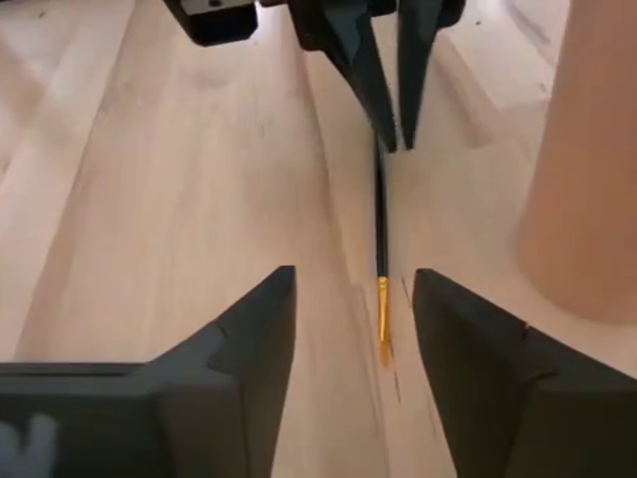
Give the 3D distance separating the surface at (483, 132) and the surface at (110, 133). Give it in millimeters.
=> 214
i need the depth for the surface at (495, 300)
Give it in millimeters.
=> 159
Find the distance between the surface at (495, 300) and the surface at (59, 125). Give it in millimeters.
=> 276
